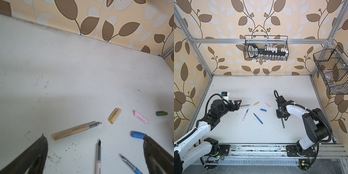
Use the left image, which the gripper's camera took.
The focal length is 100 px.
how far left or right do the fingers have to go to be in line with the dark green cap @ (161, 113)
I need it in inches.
10.4 inches right
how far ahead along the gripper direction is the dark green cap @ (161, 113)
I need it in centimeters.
23.7 centimeters
